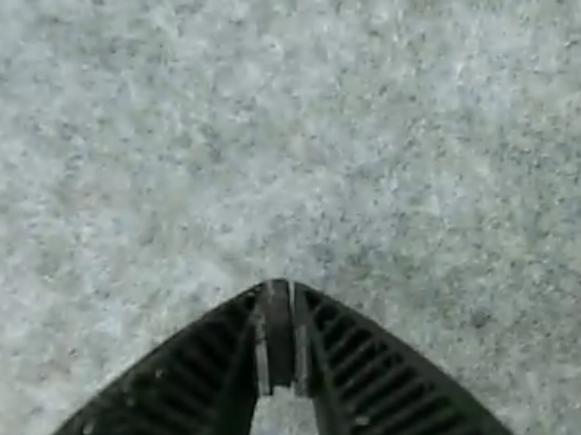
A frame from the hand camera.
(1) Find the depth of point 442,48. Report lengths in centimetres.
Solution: 14.0 cm
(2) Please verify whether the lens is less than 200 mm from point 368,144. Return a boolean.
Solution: true
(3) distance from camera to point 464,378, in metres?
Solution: 0.147 m
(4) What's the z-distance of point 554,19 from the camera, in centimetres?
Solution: 14.0 cm
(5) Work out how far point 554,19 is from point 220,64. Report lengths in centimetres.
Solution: 6.7 cm
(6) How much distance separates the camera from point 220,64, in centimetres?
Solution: 13.8 cm
